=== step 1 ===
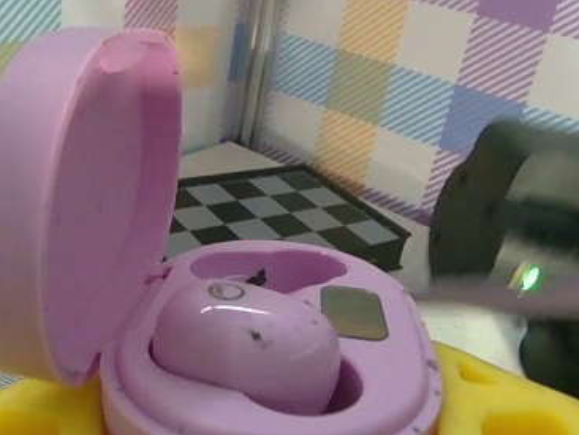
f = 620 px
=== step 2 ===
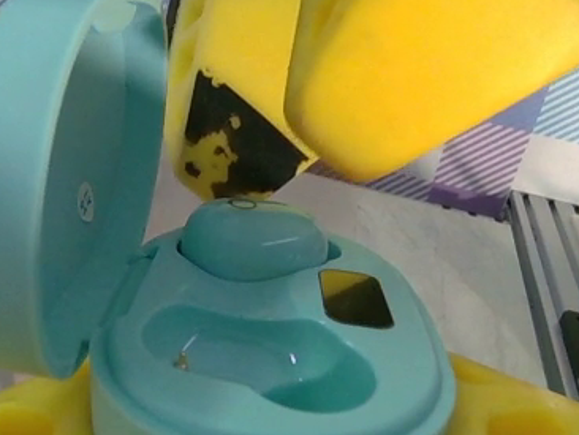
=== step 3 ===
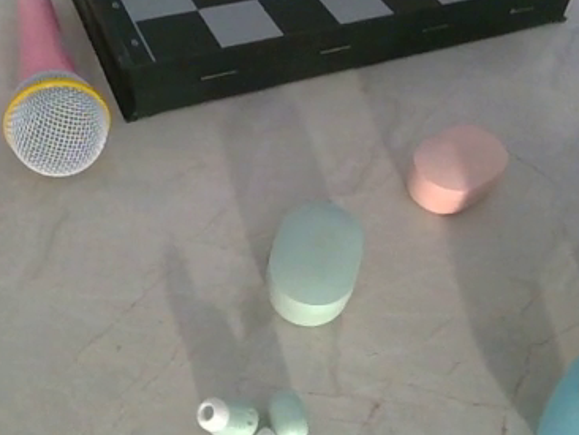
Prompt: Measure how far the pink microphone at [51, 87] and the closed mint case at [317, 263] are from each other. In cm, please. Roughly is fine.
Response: around 15 cm

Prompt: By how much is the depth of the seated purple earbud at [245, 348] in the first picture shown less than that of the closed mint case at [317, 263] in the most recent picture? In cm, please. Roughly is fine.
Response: 22 cm

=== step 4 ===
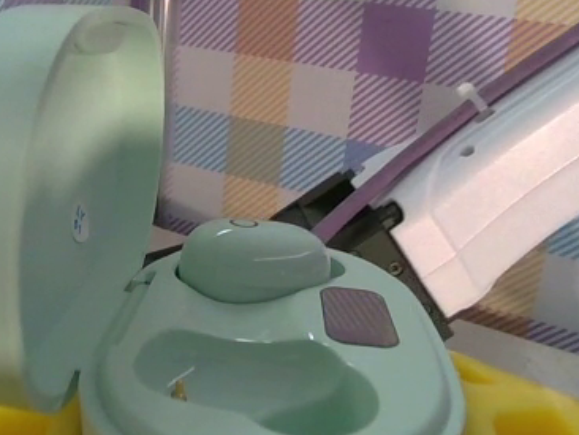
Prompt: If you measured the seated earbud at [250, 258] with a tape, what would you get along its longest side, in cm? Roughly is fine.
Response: around 2 cm

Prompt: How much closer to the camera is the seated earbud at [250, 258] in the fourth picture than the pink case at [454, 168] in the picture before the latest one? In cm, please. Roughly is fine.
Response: 25 cm

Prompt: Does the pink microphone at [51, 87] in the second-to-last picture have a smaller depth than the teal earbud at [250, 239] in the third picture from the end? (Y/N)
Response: N

